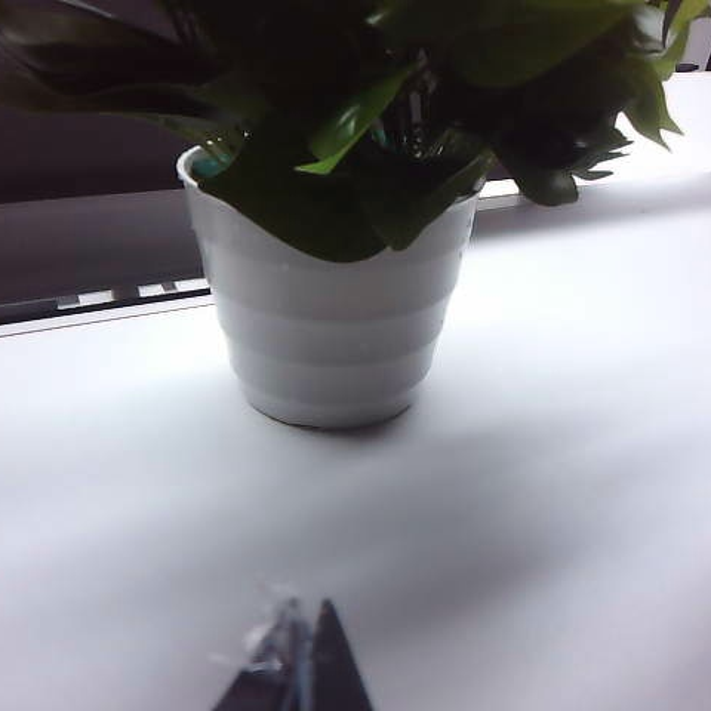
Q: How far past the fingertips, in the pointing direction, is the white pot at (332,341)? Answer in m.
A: approximately 0.236 m
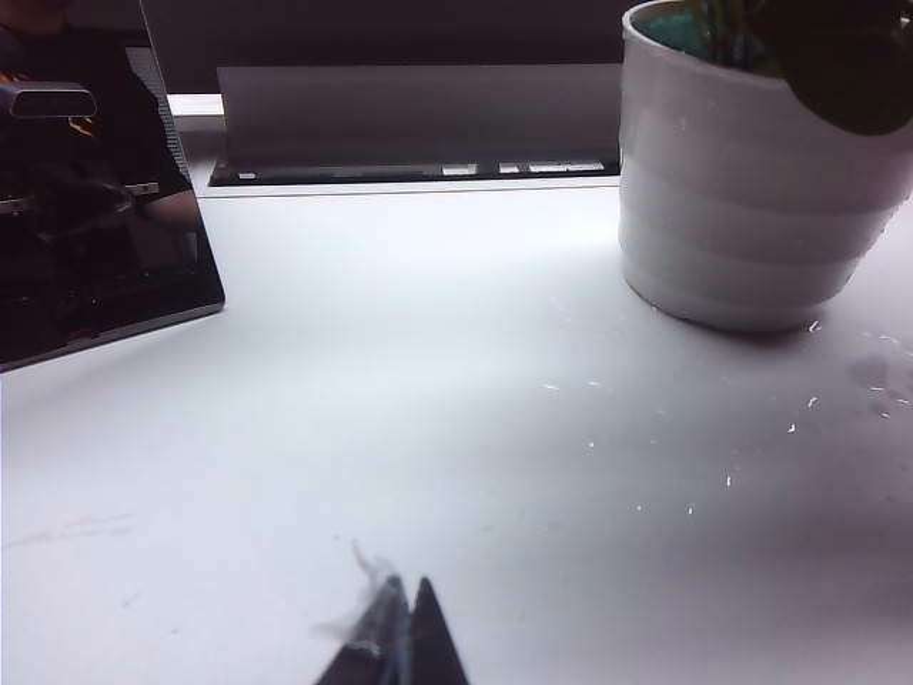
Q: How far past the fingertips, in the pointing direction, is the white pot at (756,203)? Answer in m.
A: approximately 0.216 m
